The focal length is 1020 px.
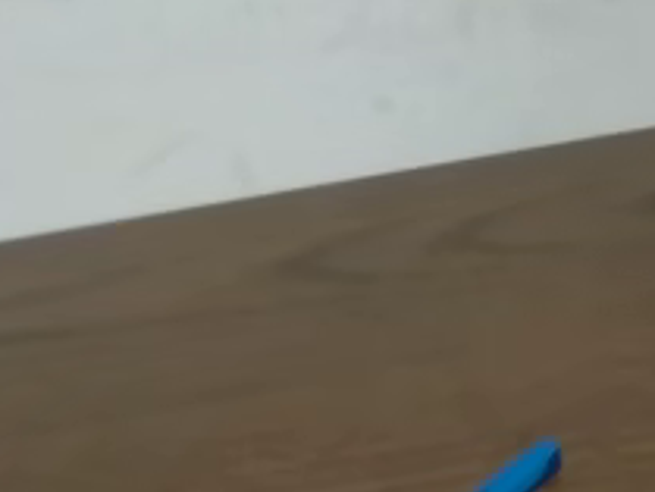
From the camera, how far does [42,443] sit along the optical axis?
0.450m

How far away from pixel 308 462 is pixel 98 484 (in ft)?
0.273

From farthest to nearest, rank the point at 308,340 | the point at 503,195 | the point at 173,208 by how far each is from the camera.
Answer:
the point at 173,208 → the point at 503,195 → the point at 308,340

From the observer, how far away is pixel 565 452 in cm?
37.0

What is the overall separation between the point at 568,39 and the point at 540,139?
0.064 m

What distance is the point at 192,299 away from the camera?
534mm

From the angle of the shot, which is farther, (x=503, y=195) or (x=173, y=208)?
(x=173, y=208)

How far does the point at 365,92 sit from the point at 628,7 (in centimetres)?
16.1

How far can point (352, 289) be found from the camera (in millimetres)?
511

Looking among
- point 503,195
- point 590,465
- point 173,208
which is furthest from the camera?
point 173,208

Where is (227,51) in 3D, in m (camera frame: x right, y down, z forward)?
(-0.051, -0.107, 0.591)

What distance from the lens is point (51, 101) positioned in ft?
1.983

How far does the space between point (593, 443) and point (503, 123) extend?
0.280m

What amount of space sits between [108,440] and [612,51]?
355 millimetres

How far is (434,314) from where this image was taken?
18.69 inches

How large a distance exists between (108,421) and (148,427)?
22 millimetres

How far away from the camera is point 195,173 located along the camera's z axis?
624 mm

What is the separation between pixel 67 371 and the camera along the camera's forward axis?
0.498m

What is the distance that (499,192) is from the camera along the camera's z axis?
571 millimetres

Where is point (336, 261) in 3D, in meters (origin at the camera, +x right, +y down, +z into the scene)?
(0.008, 0.008, 0.541)

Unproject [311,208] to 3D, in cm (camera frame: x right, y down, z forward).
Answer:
(-0.6, -2.1, 60.1)

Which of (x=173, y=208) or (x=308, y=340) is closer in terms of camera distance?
(x=308, y=340)
